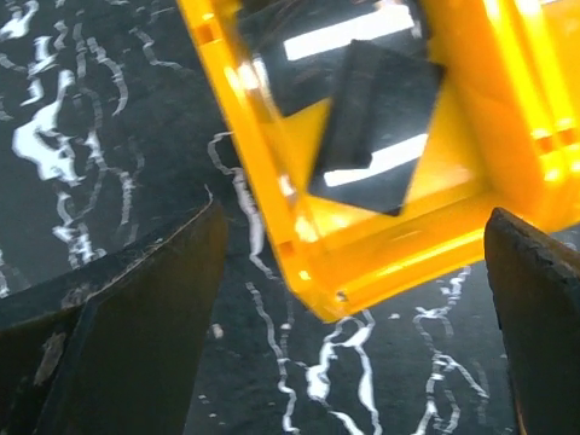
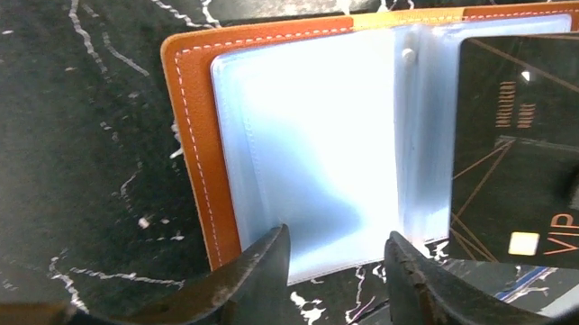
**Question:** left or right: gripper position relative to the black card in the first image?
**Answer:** left

